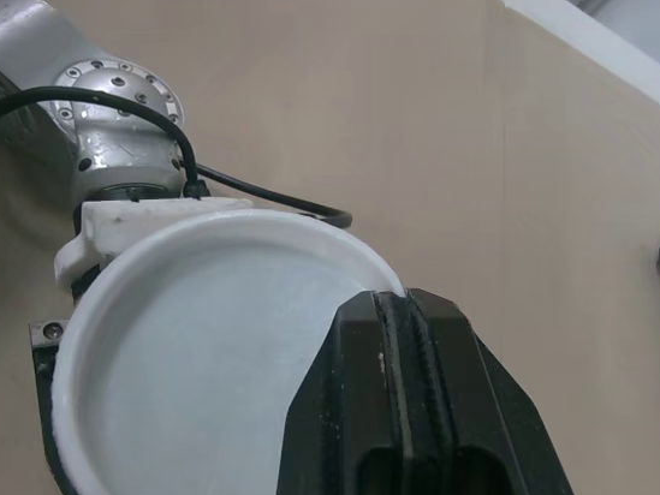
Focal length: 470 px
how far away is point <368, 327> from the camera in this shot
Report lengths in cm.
7.6 cm
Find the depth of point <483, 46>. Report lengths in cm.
48.0 cm
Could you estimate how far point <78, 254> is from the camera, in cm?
18.7 cm
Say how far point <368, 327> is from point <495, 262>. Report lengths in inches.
11.6 in
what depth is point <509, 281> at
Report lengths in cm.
34.3 cm
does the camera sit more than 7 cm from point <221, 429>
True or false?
true
